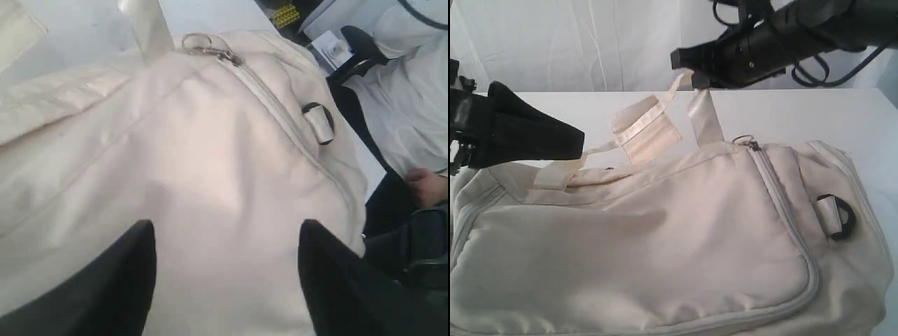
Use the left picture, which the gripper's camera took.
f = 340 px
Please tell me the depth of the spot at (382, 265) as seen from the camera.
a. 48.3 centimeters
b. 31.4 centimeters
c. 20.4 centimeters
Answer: a. 48.3 centimeters
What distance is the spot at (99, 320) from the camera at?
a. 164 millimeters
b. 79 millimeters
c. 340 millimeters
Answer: b. 79 millimeters
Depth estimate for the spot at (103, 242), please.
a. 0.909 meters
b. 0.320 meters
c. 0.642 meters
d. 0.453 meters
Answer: b. 0.320 meters
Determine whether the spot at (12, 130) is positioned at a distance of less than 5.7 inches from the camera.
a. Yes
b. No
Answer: b. No
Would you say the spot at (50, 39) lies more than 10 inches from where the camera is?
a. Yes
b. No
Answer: a. Yes
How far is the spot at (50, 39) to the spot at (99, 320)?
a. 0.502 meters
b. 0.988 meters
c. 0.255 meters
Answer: a. 0.502 meters
